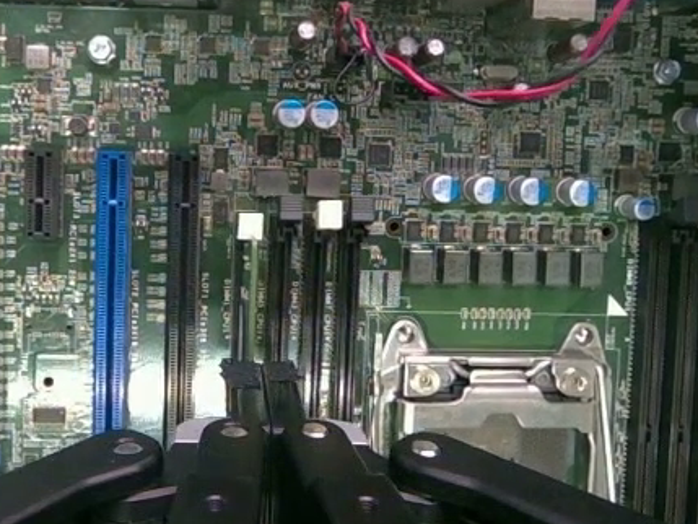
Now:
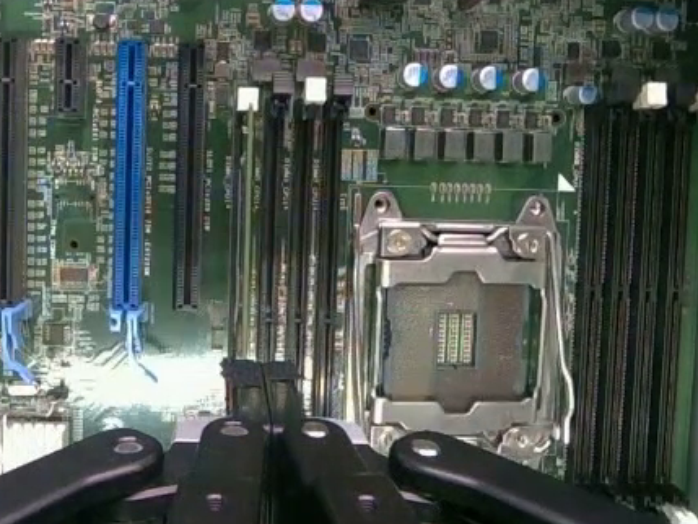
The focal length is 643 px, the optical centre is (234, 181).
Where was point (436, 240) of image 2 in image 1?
[468, 376]
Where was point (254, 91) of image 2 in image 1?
[258, 217]
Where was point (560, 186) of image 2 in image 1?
[610, 310]
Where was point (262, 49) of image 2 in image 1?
[267, 156]
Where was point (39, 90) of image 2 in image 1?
[7, 204]
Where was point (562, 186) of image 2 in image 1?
[612, 310]
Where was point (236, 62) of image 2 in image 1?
[236, 171]
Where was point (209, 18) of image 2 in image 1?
[204, 120]
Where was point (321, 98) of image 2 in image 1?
[336, 225]
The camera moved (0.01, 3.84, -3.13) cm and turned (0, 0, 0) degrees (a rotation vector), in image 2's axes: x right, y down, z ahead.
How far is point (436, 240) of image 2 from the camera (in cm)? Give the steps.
In image 1: (468, 376)
Lens distortion: small
Corrected for the turn = (468, 376) rotated by (0, 0, 0) degrees = (468, 376)
Disparity in y = 376 - 240 = 136 px
Pixels from centre = 376 - 181 = 195 px
Depth = (focal length × move down - pixels from centre × move ahead) / disparity = (643 × 3.84 - 195 × (-3.13)) / 136 = (2469.12 - (-610.35)) / 136 = 3079.47 / 136 = 22.6 cm
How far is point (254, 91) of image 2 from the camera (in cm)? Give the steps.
In image 1: (258, 217)
Lens distortion: small
Corrected for the turn = (258, 217) rotated by (0, 0, 0) degrees = (258, 217)
Disparity in y = 217 - 91 = 126 px
Pixels from centre = 217 - 181 = 36 px
Depth = (focal length × move down - pixels from centre × move ahead) / disparity = (643 × 3.84 - 36 × (-3.13)) / 126 = (2469.12 - (-112.68)) / 126 = 2581.8 / 126 = 20.5 cm
